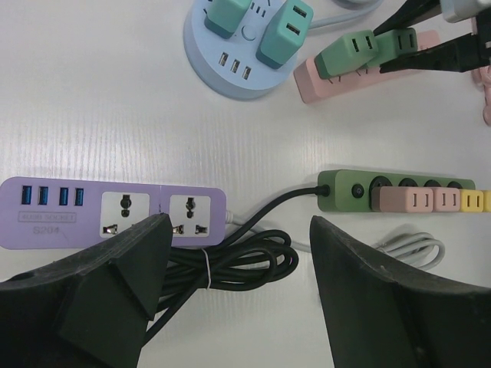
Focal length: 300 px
The pink power strip at 314,90 or the purple power strip at 33,225: which one is nearer the fingertips?
Answer: purple power strip
In the left-right direction, how far is the green plug at 357,47 from the fingers? Measure in inches. Number only. Use signs: + is right.
Answer: +4.0
How much reach is still needed along the approach axis to get level with the green plug at 357,47? Measure in inches. Number only.
Answer: 7.5
